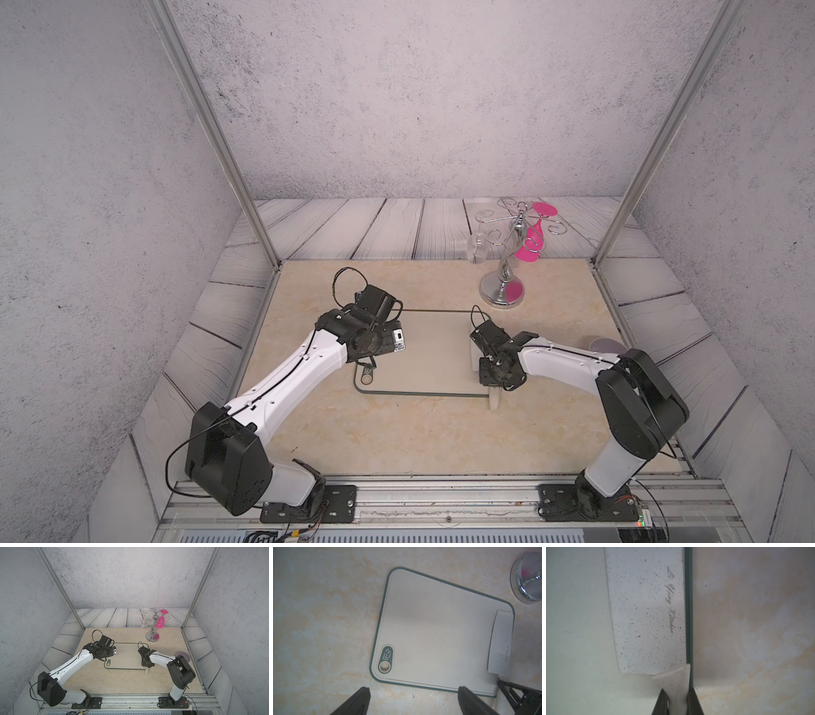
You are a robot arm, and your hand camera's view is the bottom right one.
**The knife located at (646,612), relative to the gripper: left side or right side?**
left

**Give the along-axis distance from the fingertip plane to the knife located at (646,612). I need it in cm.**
1.6 cm

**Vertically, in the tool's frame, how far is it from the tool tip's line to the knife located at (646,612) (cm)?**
up 6.7 cm

